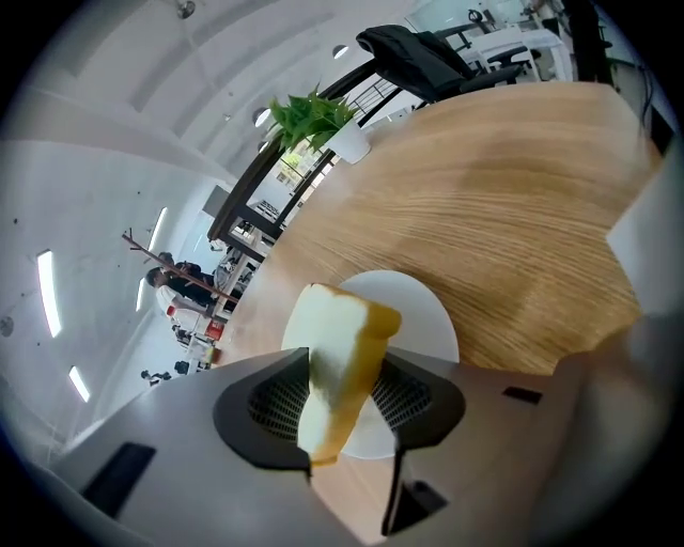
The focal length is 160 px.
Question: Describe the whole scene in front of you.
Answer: My gripper is holding what looks like a slice of bread over a round white plate on a wooden table. A green plant in a white pot stands near the table's far edge, with a black chair behind the table. The background is a bright room with white walls and ceiling, strip lights, and a person in the distance, all seen at a tilt.

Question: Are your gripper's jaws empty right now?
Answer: No, they are holding something.

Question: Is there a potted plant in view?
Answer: Yes, a green one in a white pot.

Question: How far away does the plate located at column 422, row 311 sit from the point where this was shot? Use a full sentence.
Answer: Looking through the camera, the plate located at column 422, row 311 is about 0.108 m away.

